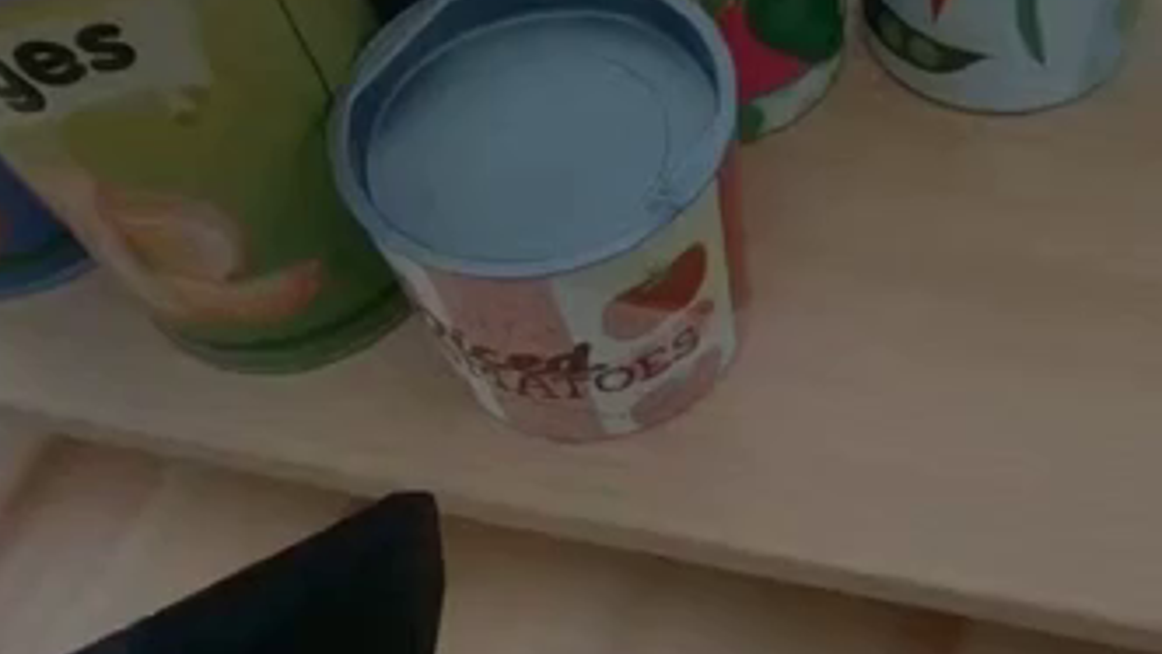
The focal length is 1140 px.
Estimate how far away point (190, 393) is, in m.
0.226
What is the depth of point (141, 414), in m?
0.224
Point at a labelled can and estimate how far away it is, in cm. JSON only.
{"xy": [537, 117], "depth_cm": 18.6}
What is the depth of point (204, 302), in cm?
20.8
